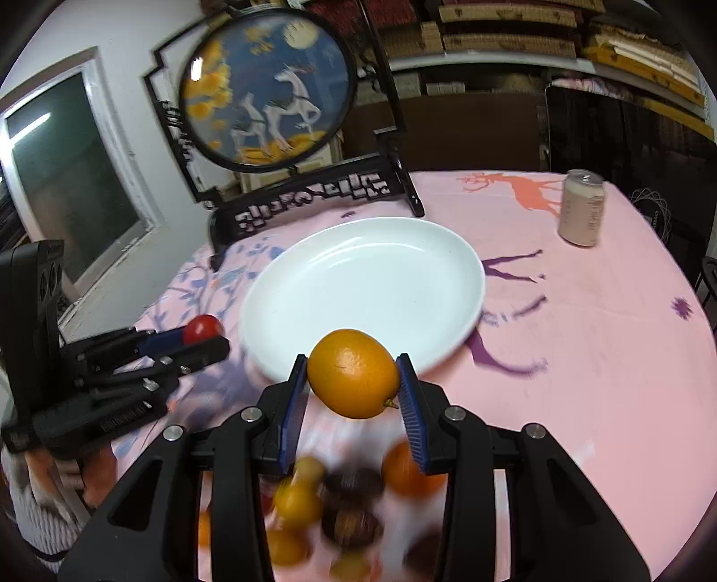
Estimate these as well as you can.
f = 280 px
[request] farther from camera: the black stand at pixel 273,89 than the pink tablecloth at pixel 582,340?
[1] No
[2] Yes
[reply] [2] Yes
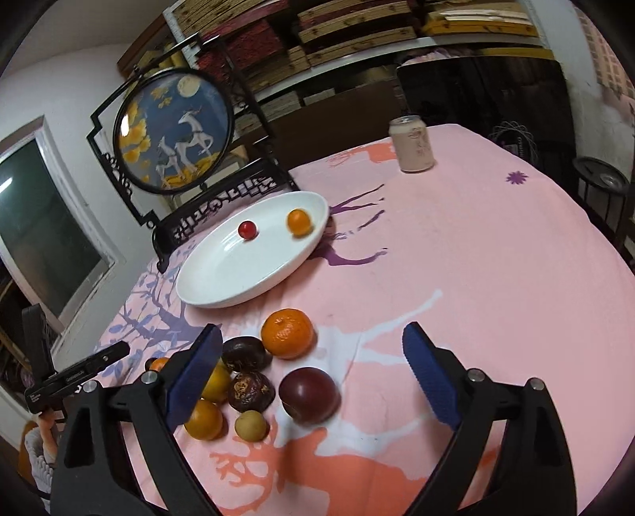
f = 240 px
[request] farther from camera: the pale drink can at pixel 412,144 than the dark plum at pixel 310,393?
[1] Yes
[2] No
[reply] [1] Yes
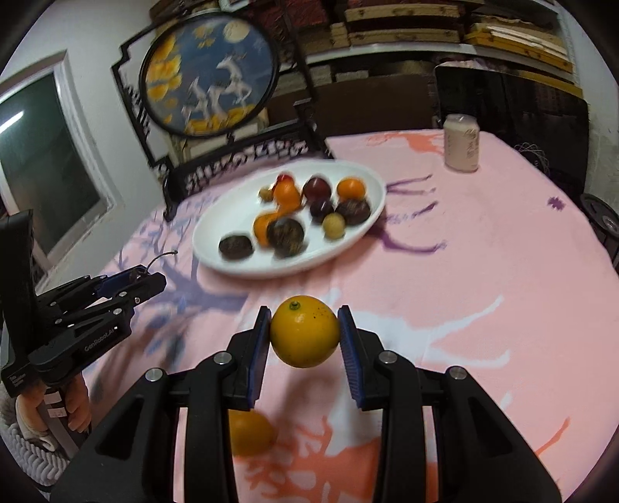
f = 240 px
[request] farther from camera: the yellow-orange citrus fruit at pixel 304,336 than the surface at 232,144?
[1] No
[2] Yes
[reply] [1] No
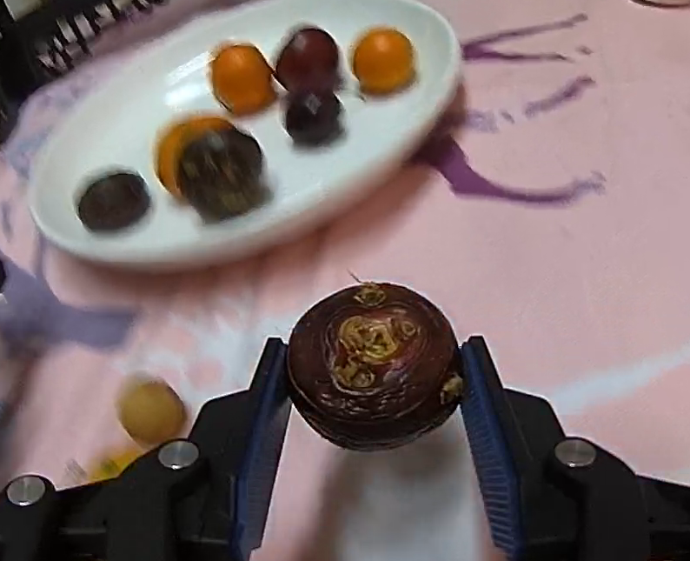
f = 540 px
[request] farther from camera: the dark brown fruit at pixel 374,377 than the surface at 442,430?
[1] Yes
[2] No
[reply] [2] No
